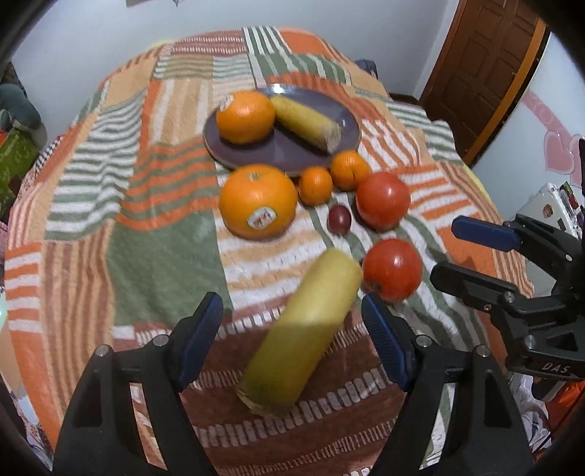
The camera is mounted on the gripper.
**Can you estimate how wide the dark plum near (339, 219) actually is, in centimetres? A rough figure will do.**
About 2 cm.

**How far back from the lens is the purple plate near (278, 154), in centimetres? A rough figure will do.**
About 24 cm.

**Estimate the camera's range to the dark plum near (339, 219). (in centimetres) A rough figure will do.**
About 18 cm.

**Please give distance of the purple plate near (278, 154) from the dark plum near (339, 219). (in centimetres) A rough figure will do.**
About 11 cm.

